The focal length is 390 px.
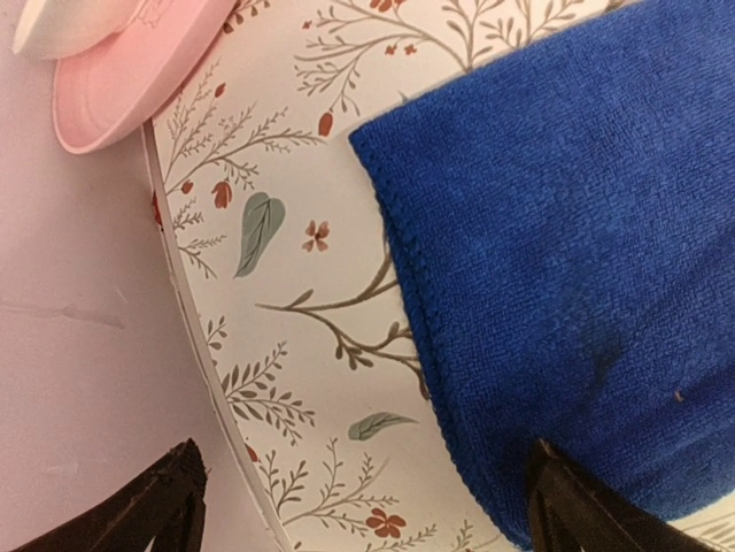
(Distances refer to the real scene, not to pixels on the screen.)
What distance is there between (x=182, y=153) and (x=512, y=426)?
16.8cm

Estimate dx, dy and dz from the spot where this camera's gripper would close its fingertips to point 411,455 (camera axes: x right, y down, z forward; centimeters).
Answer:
(1.4, 0.6, 2.0)

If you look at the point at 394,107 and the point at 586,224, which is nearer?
the point at 586,224

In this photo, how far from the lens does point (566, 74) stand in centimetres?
8.7

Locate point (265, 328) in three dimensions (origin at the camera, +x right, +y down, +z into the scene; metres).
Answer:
(-0.036, 0.021, 0.138)

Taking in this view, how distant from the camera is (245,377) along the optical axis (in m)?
0.144

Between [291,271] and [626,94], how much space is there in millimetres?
117

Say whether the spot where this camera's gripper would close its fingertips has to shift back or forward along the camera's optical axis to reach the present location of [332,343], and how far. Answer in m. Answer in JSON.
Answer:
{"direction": "forward", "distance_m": 0.031}

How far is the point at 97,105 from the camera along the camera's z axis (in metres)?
0.193

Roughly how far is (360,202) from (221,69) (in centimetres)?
9.6

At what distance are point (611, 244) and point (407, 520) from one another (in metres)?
0.107

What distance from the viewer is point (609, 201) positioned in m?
0.083

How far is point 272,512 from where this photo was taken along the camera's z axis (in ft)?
0.474

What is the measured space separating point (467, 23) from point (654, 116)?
0.061 meters

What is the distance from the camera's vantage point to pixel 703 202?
0.071 m

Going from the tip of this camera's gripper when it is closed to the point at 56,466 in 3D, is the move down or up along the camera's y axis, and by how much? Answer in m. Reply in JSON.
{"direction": "down", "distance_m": 0.040}

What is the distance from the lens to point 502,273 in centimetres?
9.7

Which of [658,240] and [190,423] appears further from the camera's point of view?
[190,423]

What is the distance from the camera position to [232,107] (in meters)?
0.145

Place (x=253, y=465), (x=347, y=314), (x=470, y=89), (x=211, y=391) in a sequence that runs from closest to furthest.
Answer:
(x=470, y=89) → (x=347, y=314) → (x=253, y=465) → (x=211, y=391)

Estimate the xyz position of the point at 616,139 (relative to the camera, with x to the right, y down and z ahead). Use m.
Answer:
(0.064, -0.033, 0.081)

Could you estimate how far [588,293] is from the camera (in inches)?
3.40

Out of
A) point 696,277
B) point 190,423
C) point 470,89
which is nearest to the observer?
point 696,277

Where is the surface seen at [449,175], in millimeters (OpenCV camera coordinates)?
(23, -26, 103)

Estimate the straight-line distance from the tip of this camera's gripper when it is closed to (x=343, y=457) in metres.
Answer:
0.034

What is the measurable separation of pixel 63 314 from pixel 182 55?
143mm
